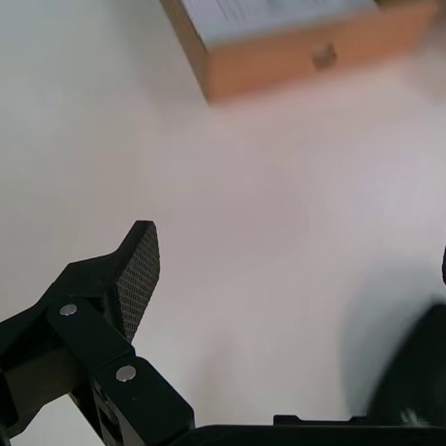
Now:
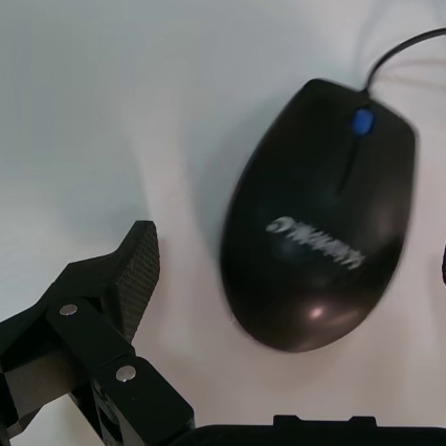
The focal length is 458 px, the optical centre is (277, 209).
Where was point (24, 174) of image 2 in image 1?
[243, 337]
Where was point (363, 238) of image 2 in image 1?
out of view
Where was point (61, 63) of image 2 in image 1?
[269, 258]
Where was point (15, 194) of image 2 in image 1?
[237, 350]
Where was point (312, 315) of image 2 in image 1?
out of view
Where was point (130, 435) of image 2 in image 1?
on the gripper
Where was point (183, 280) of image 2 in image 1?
hidden
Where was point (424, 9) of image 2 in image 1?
out of view
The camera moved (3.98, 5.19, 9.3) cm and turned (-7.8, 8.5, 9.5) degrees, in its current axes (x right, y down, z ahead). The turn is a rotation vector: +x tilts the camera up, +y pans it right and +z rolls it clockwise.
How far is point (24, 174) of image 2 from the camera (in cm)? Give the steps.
Match in image 1: (243, 337)
Lens distortion: small
Without the rotation = (243, 337) rotated by (7.8, -8.5, -9.5) degrees = (192, 283)
Disparity in x = 192 − 24 = 168 px
Pixels from centre = 192 − 277 = -85 px
Depth = (focal length × move right − pixels from centre × move ahead) ÷ disparity = (458 × 3.98 − (-85) × 9.3) ÷ 168 = (1822.84 − (-790.5)) ÷ 168 = 2613.34 ÷ 168 = 15.6 cm
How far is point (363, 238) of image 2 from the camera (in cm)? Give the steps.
Match in image 1: out of view, so can't triangulate
Depth by eye ≈ 14.0 cm
